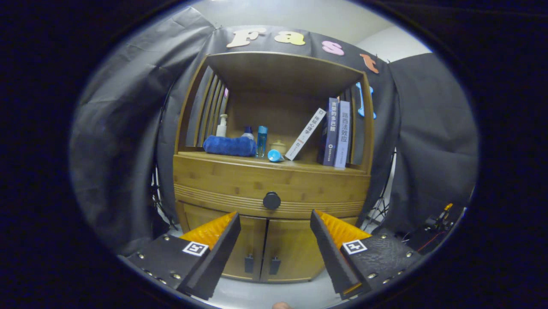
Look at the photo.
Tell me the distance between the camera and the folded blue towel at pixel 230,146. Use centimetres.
41.3 cm
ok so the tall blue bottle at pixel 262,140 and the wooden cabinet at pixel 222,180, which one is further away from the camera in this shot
The tall blue bottle
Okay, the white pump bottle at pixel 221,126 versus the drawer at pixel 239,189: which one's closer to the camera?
The drawer
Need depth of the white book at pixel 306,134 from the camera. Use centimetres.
50.0 cm
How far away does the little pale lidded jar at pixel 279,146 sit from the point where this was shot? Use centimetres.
56.7 cm
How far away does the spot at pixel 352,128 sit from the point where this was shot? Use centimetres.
43.3 cm
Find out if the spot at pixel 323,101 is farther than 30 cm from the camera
Yes
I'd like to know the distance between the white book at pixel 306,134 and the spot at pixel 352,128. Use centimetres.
17.6 cm
